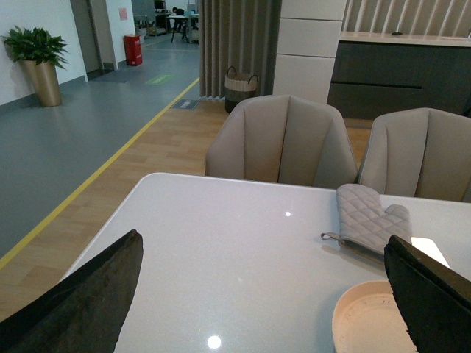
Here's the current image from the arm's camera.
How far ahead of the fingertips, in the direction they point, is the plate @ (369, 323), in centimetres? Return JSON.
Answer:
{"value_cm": 19.2}
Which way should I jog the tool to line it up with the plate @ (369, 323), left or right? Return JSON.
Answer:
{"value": "right"}
